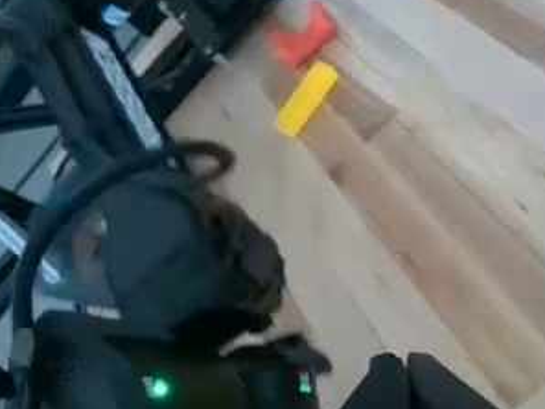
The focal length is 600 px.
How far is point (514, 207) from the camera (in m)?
0.42
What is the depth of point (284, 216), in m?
0.55
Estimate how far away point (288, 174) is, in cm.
56.9
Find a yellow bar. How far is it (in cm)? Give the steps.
Location: (323, 76)
Edge pixels: (281, 132), (329, 67)
Size in the image = sqrt((329 - 281)^2 + (132 - 67)^2) = 81 px
Actual size ≈ 7.7 cm
Depth = focal length * actual size / size in the image = 600 * 7.7 / 81 = 57.0 cm
